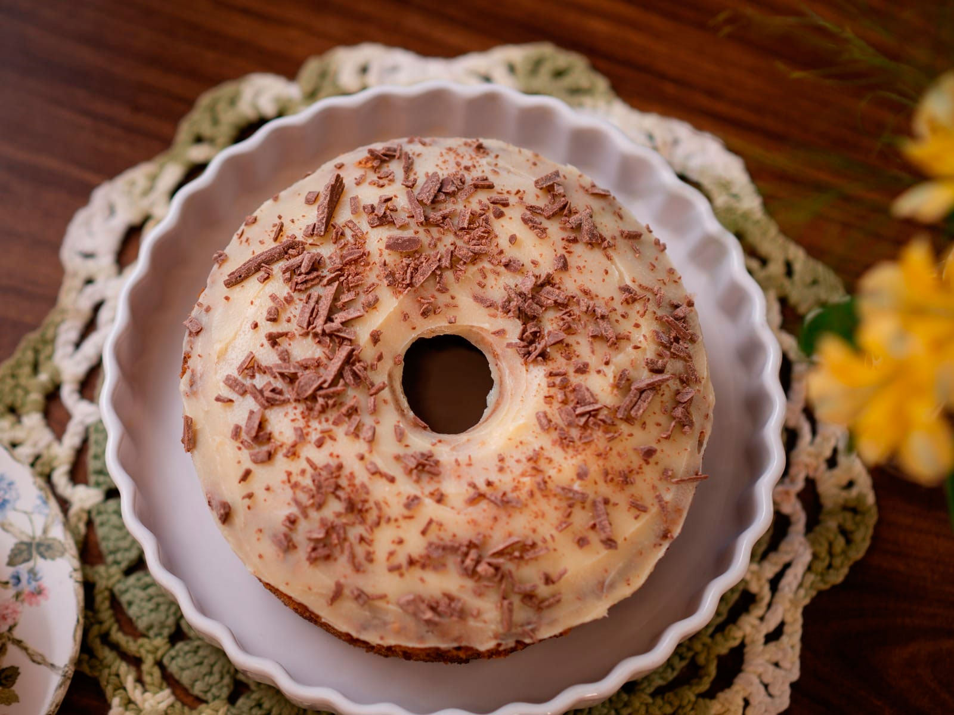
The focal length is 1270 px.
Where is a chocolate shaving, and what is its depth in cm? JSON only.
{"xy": [262, 262], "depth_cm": 50.6}
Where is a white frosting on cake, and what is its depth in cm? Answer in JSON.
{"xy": [483, 483], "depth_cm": 48.5}
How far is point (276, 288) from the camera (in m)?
0.502
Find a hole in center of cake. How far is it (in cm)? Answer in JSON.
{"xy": [446, 382], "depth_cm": 53.6}
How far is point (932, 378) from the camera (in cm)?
34.9
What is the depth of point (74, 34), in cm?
61.9
